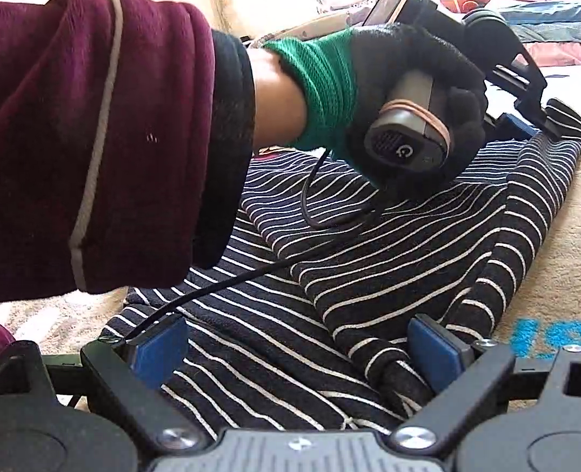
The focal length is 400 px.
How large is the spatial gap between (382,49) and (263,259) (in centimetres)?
14.1

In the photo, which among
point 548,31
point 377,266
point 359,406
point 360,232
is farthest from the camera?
point 548,31

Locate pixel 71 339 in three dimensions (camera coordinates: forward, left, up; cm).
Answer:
(23.4, 14.6, -6.9)

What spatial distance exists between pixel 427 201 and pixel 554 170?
95 mm

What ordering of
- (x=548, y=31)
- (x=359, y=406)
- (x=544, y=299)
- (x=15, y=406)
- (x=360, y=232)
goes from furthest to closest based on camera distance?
(x=548, y=31) > (x=360, y=232) > (x=544, y=299) > (x=359, y=406) > (x=15, y=406)

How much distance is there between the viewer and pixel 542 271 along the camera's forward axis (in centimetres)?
16.4

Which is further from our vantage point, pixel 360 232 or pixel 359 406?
pixel 360 232

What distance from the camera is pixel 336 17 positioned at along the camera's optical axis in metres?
0.602

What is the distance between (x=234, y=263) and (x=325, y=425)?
14.3 cm

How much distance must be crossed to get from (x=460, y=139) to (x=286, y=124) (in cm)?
9.6

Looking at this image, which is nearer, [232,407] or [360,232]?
[232,407]

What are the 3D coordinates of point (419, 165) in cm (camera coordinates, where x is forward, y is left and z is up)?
(19.7, -6.6, 3.6)

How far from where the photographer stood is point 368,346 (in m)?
0.142

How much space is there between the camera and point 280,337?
0.170 meters

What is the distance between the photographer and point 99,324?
241 mm

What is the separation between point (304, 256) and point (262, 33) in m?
2.349

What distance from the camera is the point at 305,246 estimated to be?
234 mm

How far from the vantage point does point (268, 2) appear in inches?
81.66

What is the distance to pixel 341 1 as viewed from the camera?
1685 millimetres

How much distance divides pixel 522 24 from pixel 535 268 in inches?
48.64

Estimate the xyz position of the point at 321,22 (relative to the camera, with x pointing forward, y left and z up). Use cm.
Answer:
(61.4, -5.2, 36.1)

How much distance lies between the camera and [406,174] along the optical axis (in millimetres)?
211

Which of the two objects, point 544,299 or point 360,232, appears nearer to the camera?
point 544,299
